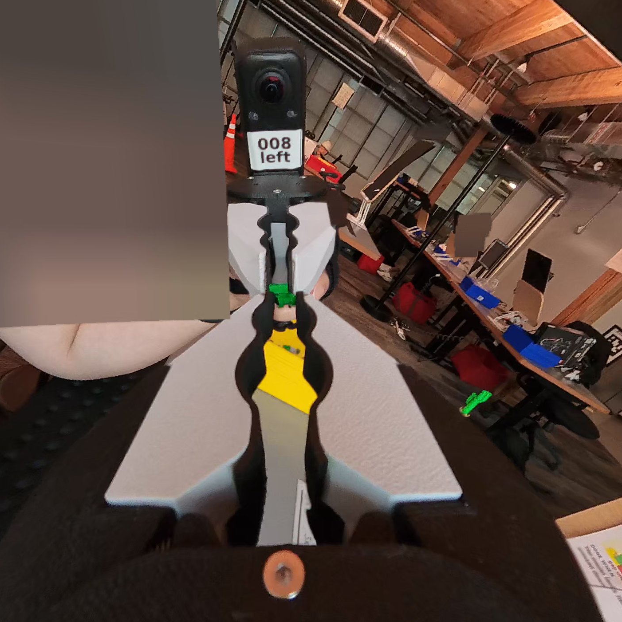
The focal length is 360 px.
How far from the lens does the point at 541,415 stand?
287.2 centimetres

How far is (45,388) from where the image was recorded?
37.8 cm

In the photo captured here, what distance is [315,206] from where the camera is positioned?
0.235 metres

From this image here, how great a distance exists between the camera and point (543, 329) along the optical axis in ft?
7.212

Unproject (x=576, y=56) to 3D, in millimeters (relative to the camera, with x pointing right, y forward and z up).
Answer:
(3298, 4842, 3181)

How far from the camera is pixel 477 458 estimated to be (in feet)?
0.235

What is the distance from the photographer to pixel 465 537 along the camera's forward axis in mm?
58

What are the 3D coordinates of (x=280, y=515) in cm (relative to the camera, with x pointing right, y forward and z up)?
(-4.0, 44.0, -25.9)

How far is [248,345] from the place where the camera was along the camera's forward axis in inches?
3.97

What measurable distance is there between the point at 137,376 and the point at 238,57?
39.2 centimetres

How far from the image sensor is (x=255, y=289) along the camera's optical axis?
0.165 meters

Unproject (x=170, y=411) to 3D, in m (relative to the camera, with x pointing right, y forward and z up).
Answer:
(-0.032, 0.078, -0.023)

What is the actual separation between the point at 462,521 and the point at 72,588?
2.42 inches

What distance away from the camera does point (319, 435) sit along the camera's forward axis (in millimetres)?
75

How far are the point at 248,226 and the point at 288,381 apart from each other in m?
0.429
